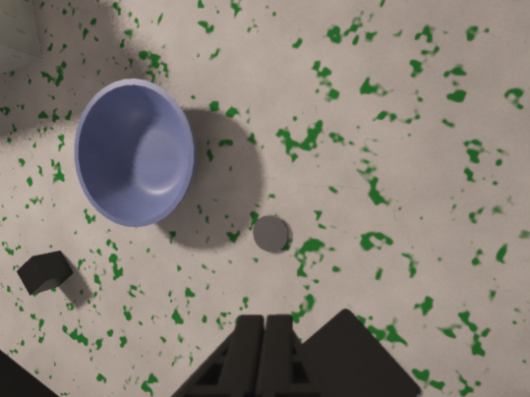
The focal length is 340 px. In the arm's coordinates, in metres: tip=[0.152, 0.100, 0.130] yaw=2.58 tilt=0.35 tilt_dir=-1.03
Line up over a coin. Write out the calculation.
Coin: pixel (270, 233)
Going straight down, the gripper lands at: (315, 274)
Gap right in the picture ≈ -0.024 m
Gap up in the picture ≈ 0.021 m
Picture right, in the arm's axes = (cos(yaw), sin(yaw)) = (cos(2.58), sin(2.58)) = (-0.846, 0.533)
Picture up, in the arm's axes = (-sin(yaw), cos(yaw)) = (-0.533, -0.846)
Move = gap right × picture right + gap up × picture up = -0.024 × (-0.846, 0.533) + 0.021 × (-0.533, -0.846) = (0.009, -0.031) m
Goal = tip + move = (0.152, 0.100) + (0.009, -0.031) = (0.161, 0.069) m
Length of the move = √(0.009² + (-0.031)²) = 0.032 m
Lined up before the move (within 0.02 m)? 0.032 ≥ 0.02, so no
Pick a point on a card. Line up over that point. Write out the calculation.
Card: pixel (360, 371)
Going straight down, the gripper lands at: (315, 274)
Gap right in the picture ≈ 0.024 m
Gap up in the picture ≈ -0.048 m
Picture right, in the arm's axes = (cos(yaw), sin(yaw)) = (cos(2.58), sin(2.58)) = (-0.846, 0.533)
Picture up, in the arm's axes = (-sin(yaw), cos(yaw)) = (-0.533, -0.846)
Move = gap right × picture right + gap up × picture up = 0.024 × (-0.846, 0.533) + (-0.048) × (-0.533, -0.846) = (0.005, 0.053) m
Goal = tip + move = (0.152, 0.100) + (0.005, 0.053) = (0.157, 0.153) m
Length of the move = √(0.005² + 0.053²) = 0.053 m
Lined up before the move (within 0.02 m)? 0.053 ≥ 0.02, so no
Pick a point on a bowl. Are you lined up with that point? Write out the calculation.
Bowl: pixel (135, 152)
Going straight down, the gripper lands at: (315, 274)
Gap right in the picture ≈ -0.108 m
Gap up in the picture ≈ 0.065 m
Picture right, in the arm's axes = (cos(yaw), sin(yaw)) = (cos(2.58), sin(2.58)) = (-0.846, 0.533)
Picture up, in the arm's axes = (-sin(yaw), cos(yaw)) = (-0.533, -0.846)
Move = gap right × picture right + gap up × picture up = -0.108 × (-0.846, 0.533) + 0.065 × (-0.533, -0.846) = (0.057, -0.113) m
Goal = tip + move = (0.152, 0.100) + (0.057, -0.113) = (0.209, -0.013) m
Length of the move = √(0.057² + (-0.113)²) = 0.127 m
Lined up (within 0.02 m)? 0.127 ≥ 0.02, so no
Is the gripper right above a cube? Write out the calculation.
Cube: pixel (44, 272)
Going straight down, the gripper lands at: (315, 274)
Gap right in the picture ≈ -0.169 m
Gap up in the picture ≈ -0.008 m
Picture right, in the arm's axes = (cos(yaw), sin(yaw)) = (cos(2.58), sin(2.58)) = (-0.846, 0.533)
Picture up, in the arm's axes = (-sin(yaw), cos(yaw)) = (-0.533, -0.846)
Move = gap right × picture right + gap up × picture up = -0.169 × (-0.846, 0.533) + (-0.008) × (-0.533, -0.846) = (0.147, -0.083) m
Goal = tip + move = (0.152, 0.100) + (0.147, -0.083) = (0.299, 0.017) m
Length of the move = √(0.147² + (-0.083)²) = 0.169 m
Lined up (within 0.02 m)? 0.169 ≥ 0.02, so no
